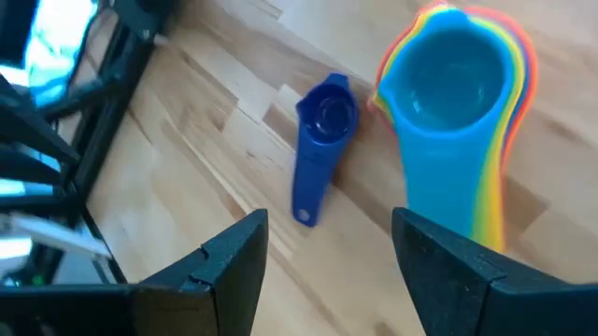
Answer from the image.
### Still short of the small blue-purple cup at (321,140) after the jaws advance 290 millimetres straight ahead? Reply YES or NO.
NO

